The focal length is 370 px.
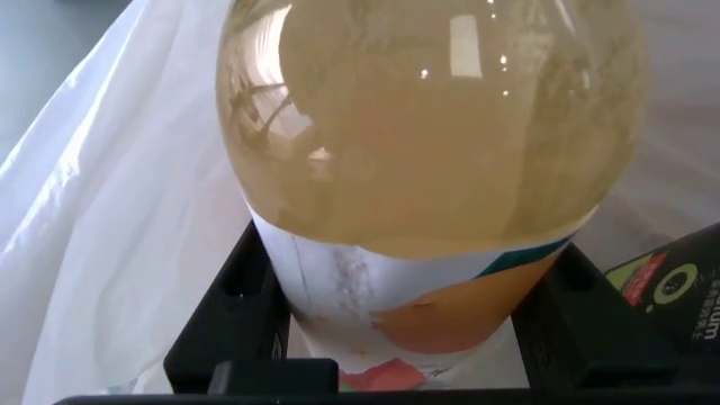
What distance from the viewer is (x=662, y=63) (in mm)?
177

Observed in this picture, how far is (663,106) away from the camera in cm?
17.3

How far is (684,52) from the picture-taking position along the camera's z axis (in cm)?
17.8

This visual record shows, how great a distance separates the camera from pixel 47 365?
0.150 m

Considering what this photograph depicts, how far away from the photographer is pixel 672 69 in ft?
0.578

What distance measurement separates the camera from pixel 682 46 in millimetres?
179

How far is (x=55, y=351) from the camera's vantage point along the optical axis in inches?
5.96
